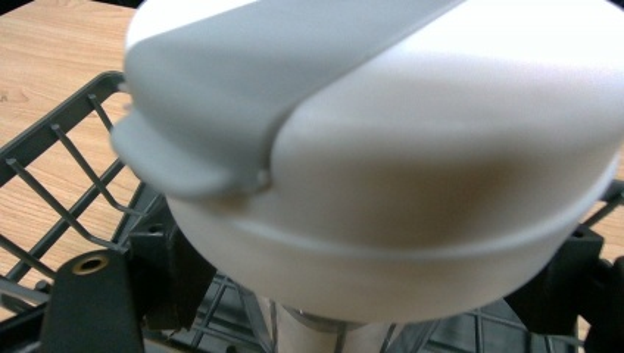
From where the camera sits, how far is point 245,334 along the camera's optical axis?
6.30 inches

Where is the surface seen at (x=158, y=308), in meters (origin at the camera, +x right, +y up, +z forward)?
(-0.034, -0.029, 0.070)

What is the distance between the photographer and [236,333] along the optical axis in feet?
0.53

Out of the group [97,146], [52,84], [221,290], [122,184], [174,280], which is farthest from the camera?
[52,84]

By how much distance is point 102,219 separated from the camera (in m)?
0.21

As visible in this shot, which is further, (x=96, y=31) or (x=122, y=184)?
(x=96, y=31)

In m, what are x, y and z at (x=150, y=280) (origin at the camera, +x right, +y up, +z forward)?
(-0.034, -0.022, 0.068)

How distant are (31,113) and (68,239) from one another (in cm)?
15.3

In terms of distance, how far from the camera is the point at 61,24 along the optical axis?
38.3cm

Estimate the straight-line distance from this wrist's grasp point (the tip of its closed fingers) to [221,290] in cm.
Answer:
9.8

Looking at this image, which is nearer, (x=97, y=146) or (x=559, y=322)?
(x=559, y=322)

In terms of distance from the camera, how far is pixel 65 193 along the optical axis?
0.22 metres

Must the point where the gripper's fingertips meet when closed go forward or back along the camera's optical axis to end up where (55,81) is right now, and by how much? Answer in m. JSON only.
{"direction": "forward", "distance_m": 0.196}

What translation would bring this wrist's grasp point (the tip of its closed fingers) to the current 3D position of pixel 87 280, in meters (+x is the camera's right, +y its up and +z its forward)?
(-0.049, -0.012, -0.055)

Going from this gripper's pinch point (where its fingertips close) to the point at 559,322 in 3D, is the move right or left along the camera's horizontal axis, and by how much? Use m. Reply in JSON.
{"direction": "right", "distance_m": 0.045}

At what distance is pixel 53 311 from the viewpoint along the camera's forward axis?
0.166 feet

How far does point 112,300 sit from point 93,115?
0.925 feet

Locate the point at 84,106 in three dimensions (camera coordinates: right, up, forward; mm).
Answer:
(-96, 29, 134)

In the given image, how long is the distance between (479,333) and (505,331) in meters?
0.01

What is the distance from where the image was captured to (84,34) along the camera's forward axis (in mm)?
369

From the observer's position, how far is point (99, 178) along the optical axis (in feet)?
0.50

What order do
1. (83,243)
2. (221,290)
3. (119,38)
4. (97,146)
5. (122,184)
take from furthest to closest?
(119,38) > (97,146) > (122,184) > (83,243) > (221,290)

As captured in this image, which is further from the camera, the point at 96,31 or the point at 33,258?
the point at 96,31

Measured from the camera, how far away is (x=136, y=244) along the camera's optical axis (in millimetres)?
66

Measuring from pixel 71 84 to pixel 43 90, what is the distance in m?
0.02

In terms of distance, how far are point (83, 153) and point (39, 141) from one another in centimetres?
15.0

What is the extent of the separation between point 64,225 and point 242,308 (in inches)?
3.58
